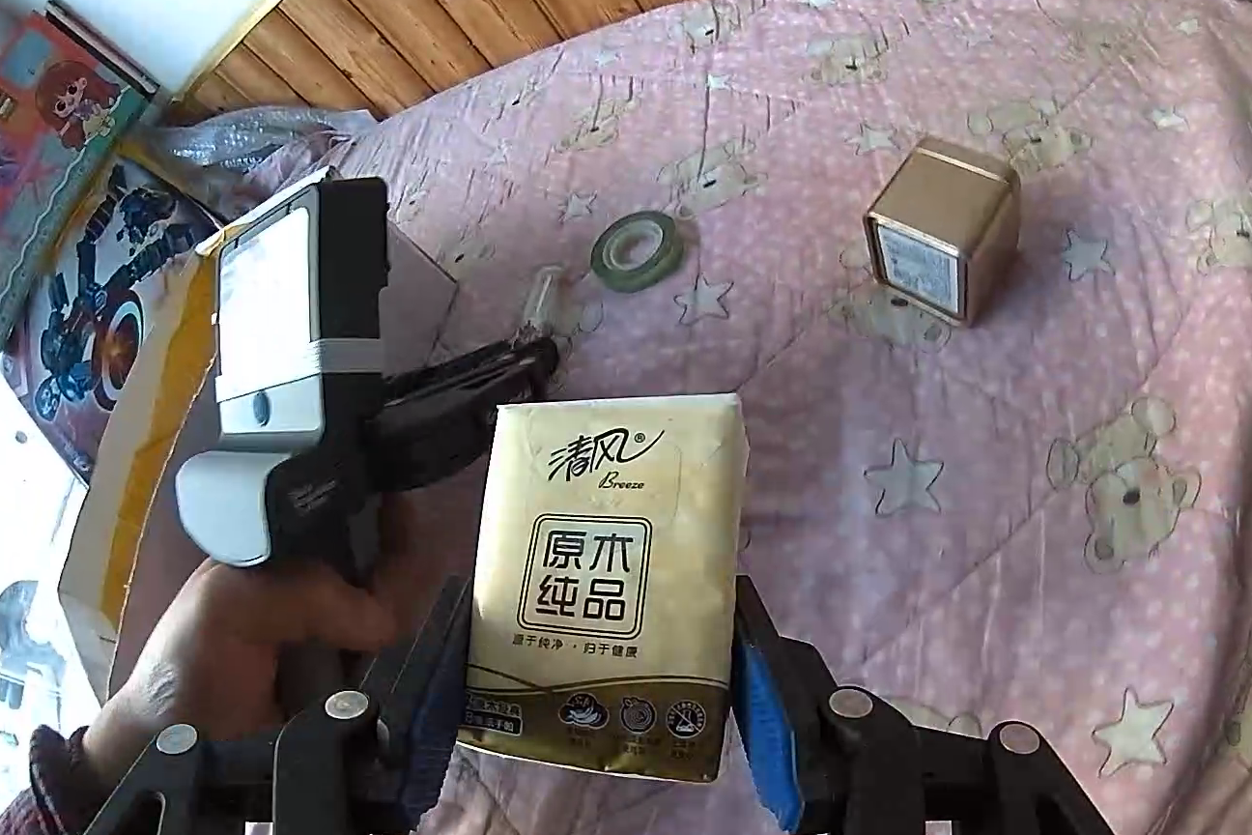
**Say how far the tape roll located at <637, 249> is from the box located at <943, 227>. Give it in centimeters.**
16.2

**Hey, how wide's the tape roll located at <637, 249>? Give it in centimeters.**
4.8

